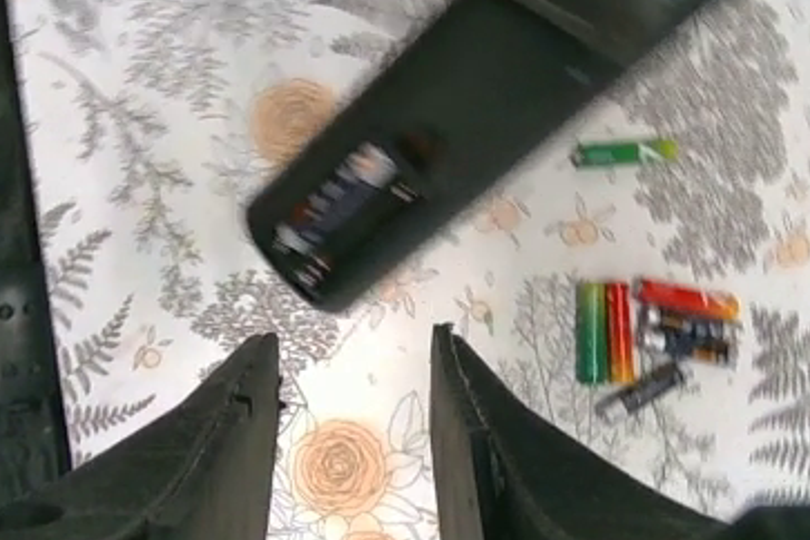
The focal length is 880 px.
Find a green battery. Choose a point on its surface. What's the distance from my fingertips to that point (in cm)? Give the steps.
Where the fingertips would meet: at (354, 352), depth ≈ 14.9 cm
Green battery: at (592, 324), depth ≈ 36.8 cm
Ahead = object depth - fingertip depth = 36.8 - 14.9 = 21.9 cm
Right of the fingertips ≈ 9.8 cm
Down from the fingertips ≈ 1.7 cm
Straight-line distance = √(ahead² + right² + down²) = √(21.9² + 9.8² + 1.7²) = 24.1 cm
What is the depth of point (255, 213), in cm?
25.8
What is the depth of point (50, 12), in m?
0.379
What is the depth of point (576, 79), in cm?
21.1
